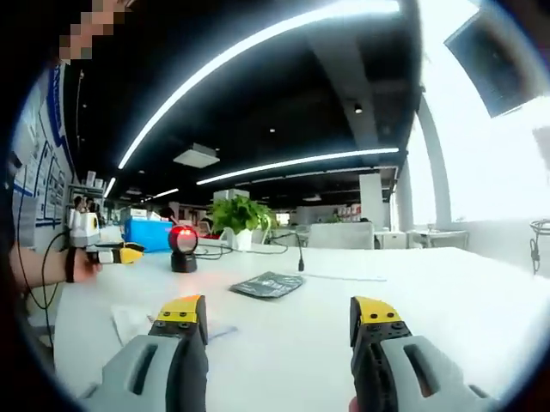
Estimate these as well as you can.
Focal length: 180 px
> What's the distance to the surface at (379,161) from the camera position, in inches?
172.8
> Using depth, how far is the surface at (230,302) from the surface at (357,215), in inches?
208.1
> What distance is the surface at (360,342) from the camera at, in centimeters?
6.0
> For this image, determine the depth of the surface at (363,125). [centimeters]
289.6
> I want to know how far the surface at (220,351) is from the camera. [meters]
0.140
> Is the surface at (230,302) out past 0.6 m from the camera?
no
